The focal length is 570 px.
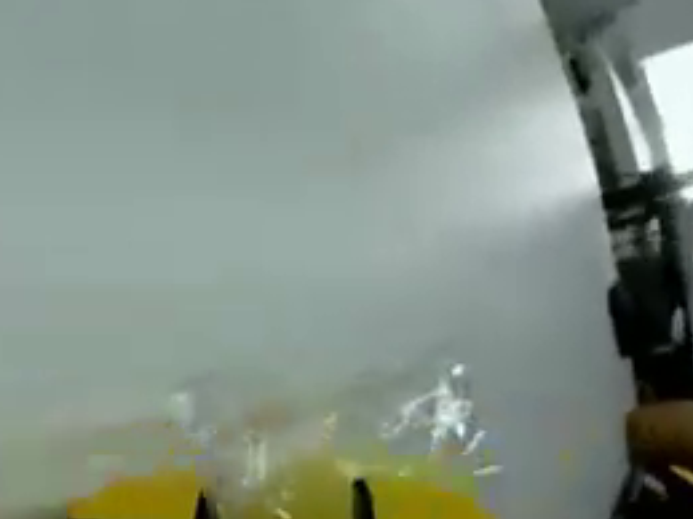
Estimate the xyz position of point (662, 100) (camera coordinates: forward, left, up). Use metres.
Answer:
(4.032, -2.640, 1.237)

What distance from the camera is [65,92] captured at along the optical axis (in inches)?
4.78

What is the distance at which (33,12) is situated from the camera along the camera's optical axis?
116mm

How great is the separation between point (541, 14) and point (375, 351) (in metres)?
0.735

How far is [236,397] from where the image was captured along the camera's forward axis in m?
0.148

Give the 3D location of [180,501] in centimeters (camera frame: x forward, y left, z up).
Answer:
(9.6, 3.0, -4.6)

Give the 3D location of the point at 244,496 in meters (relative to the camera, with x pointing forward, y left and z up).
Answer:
(0.142, 0.026, -0.064)

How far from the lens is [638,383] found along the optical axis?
2.360ft

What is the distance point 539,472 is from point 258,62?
292 mm

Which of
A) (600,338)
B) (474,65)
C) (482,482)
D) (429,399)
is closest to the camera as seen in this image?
(429,399)

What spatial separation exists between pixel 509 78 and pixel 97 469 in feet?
1.496

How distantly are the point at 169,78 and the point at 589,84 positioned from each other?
224.8 cm

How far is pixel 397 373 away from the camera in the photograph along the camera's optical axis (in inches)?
8.46

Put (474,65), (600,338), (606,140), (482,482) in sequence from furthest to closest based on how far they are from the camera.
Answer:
(606,140), (600,338), (474,65), (482,482)

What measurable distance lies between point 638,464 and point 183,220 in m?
0.670

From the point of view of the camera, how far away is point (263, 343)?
0.161 meters

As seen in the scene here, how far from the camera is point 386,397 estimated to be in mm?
206

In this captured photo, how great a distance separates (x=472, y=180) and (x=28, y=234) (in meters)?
0.261

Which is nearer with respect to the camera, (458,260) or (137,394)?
(137,394)

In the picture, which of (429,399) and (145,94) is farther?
(429,399)

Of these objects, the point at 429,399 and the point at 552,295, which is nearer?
the point at 429,399

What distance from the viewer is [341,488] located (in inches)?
6.88

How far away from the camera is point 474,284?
29.4 centimetres
